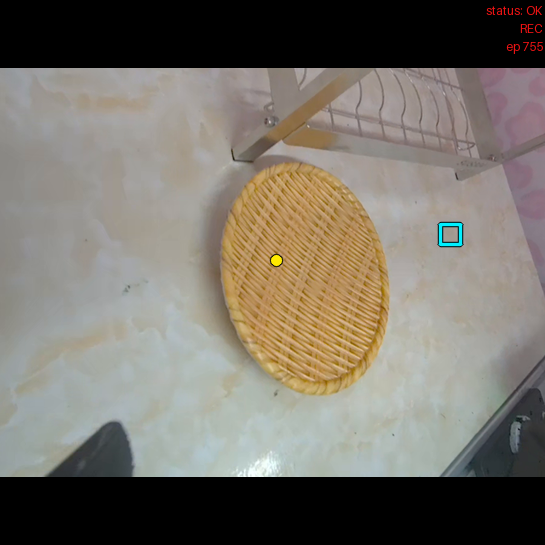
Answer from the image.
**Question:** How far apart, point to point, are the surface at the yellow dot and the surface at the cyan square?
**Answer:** approx. 30.0 cm

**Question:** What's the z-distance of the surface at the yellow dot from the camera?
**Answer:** approx. 32.8 cm

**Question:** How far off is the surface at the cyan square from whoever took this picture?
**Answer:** approx. 51.2 cm

